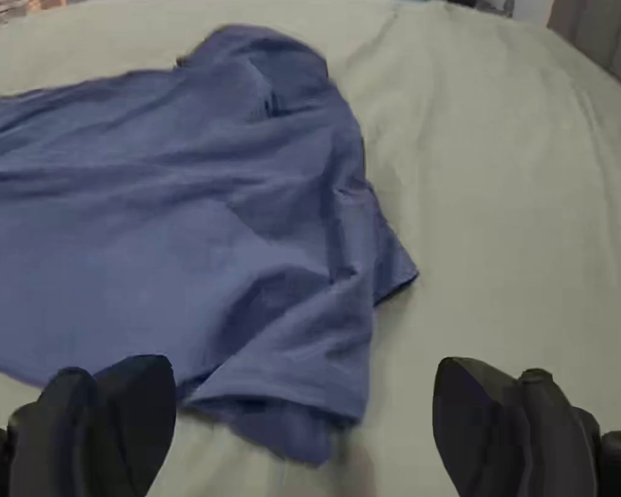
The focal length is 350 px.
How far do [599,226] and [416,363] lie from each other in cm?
22.2

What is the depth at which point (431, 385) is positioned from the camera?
16.7 cm

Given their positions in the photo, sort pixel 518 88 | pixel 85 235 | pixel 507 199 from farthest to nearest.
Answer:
pixel 518 88, pixel 507 199, pixel 85 235

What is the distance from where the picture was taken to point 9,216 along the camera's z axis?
0.675 ft

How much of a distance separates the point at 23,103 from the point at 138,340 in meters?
0.36

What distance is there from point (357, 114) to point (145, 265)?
236mm

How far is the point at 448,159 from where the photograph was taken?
0.923ft

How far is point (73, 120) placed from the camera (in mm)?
285

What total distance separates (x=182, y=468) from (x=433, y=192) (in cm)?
24.1

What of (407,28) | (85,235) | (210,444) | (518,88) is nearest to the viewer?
(210,444)

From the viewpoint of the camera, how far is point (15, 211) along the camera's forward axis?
20.9 cm

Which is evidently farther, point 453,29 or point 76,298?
point 453,29

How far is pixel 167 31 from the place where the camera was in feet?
1.57

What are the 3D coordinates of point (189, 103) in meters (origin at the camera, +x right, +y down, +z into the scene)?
(-0.112, -0.132, 0.290)

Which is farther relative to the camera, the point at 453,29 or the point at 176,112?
the point at 453,29

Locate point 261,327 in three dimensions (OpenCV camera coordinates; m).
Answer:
(-0.025, 0.041, 0.177)

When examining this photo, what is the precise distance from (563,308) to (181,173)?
27.8cm

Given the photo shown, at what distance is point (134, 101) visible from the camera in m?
0.30

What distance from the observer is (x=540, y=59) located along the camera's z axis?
506 millimetres

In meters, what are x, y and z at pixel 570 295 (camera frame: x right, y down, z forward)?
(0.179, 0.037, 0.199)

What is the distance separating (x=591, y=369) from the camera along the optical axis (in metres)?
0.17

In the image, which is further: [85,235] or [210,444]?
[85,235]

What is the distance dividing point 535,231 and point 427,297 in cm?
11.8
